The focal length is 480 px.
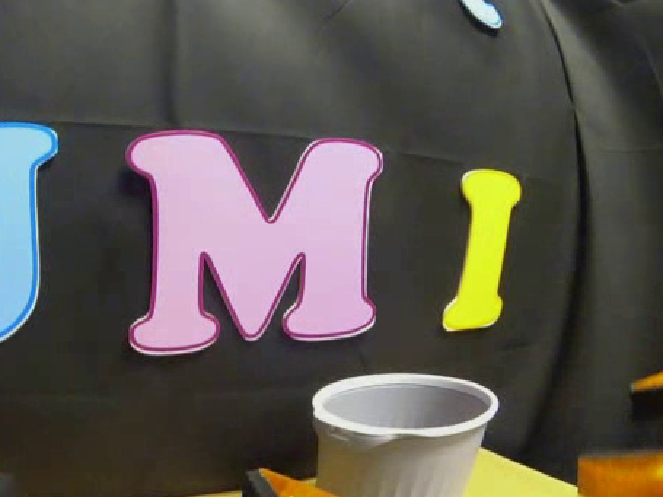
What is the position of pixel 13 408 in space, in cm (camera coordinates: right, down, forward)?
(-33.7, 21.0, 40.0)

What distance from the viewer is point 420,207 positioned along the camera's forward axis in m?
0.65

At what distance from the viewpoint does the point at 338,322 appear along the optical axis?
1.926 feet

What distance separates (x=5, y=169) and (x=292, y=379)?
0.44 metres

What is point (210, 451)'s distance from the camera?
53.0cm

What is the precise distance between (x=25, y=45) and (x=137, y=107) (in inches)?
5.92

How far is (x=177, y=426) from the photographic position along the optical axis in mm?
503

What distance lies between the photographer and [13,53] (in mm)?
372

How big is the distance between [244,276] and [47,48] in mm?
364

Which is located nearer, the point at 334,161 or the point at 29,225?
the point at 29,225

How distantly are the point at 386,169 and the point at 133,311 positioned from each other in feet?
1.25

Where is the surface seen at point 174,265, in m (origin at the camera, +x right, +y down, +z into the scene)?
(-0.167, 0.021, 0.476)

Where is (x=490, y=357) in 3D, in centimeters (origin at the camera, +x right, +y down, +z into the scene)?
(28.3, 19.1, 74.1)

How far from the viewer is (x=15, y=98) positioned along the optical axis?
37.8 centimetres

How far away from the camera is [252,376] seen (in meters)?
0.55

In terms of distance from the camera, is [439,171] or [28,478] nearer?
[28,478]

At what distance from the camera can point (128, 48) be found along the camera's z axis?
43.9 centimetres

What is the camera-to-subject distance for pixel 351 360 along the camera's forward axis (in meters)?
0.62

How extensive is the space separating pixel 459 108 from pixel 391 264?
295mm

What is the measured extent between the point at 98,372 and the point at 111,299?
0.10 metres

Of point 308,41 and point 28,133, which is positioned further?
point 308,41
